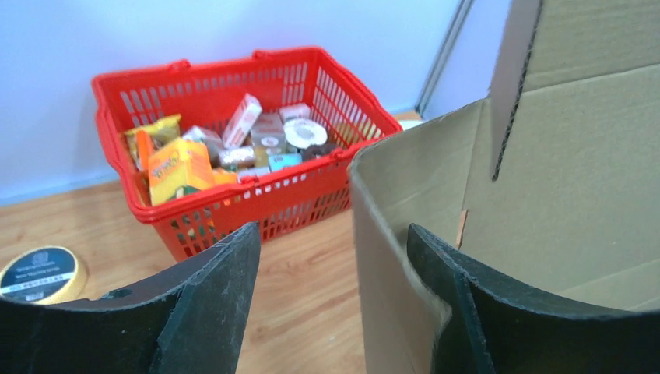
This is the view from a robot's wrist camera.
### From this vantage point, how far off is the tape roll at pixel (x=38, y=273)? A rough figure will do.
approx. 21 inches

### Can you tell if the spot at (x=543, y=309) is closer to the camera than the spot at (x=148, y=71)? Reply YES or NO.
YES

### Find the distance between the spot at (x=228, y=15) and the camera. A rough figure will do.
approx. 24 inches

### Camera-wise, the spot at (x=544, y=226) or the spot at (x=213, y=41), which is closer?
the spot at (x=544, y=226)

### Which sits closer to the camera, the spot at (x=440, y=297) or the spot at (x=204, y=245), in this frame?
the spot at (x=440, y=297)

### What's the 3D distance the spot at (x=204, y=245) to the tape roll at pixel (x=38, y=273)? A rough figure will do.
approx. 10 inches

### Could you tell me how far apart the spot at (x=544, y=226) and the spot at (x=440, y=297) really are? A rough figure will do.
approx. 5 inches

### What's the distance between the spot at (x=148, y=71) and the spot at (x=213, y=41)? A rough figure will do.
approx. 5 inches

